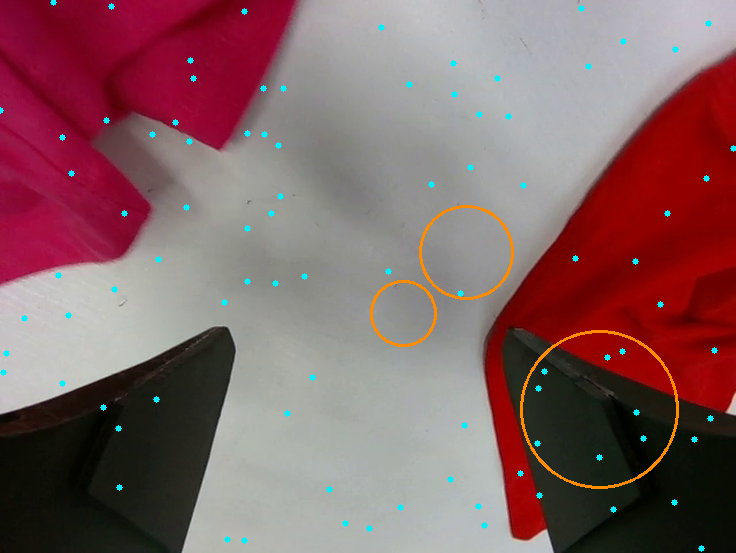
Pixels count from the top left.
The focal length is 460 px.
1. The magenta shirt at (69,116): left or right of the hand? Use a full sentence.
The magenta shirt at (69,116) is positioned to the gripper's left.
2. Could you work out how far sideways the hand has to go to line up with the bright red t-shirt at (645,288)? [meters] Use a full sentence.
To be in line with the bright red t-shirt at (645,288), the fingertips should slide 0.124 m right.
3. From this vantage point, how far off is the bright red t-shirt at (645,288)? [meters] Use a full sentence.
In camera coordinates, the bright red t-shirt at (645,288) has a depth of 0.198 m.
